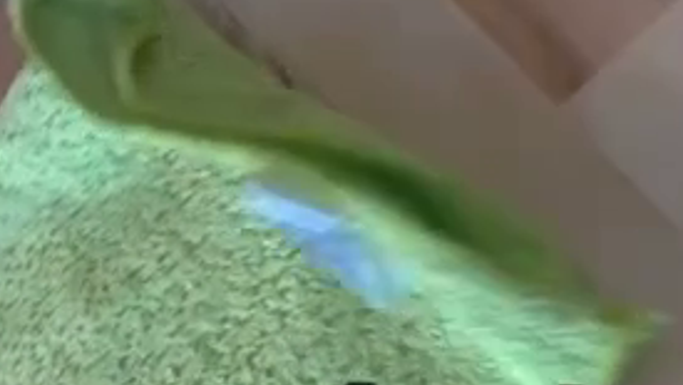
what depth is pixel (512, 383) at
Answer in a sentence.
From the lens, pixel (512, 383) is about 142 millimetres away.
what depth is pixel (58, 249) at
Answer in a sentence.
From the lens, pixel (58, 249) is about 204 millimetres away.
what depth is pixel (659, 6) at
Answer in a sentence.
From the lens, pixel (659, 6) is about 146 millimetres away.
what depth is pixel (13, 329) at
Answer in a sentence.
From the lens, pixel (13, 329) is about 206 millimetres away.
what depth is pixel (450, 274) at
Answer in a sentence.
From the lens, pixel (450, 274) is about 149 millimetres away.
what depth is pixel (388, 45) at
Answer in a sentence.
From the lens, pixel (388, 45) is about 174 millimetres away.
